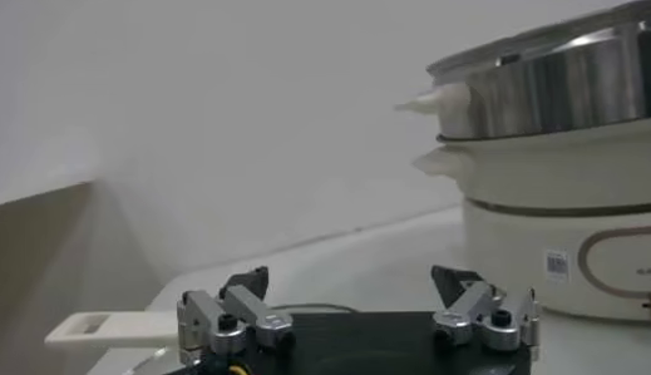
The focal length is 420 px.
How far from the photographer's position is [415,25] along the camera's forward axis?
2.186 ft

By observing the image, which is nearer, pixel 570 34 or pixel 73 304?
pixel 570 34

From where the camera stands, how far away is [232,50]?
0.675m

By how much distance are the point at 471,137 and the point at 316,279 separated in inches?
11.94

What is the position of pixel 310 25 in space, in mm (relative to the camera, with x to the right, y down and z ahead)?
(-25, -263, 667)

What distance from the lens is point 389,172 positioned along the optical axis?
0.712 m

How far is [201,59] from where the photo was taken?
678 millimetres

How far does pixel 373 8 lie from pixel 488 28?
0.191 metres

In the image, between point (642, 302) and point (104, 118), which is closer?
point (642, 302)

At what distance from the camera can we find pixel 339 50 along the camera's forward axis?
2.212ft

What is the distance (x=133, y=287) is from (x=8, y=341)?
0.872 feet

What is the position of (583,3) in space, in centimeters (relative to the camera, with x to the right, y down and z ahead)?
(41.9, -29.9, 66.0)

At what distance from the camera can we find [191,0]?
66.0 centimetres

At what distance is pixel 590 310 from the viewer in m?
0.305

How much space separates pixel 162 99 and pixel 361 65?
1.109 ft

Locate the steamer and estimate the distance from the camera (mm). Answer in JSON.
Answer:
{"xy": [602, 80], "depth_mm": 266}

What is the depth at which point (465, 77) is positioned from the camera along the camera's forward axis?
0.342 metres
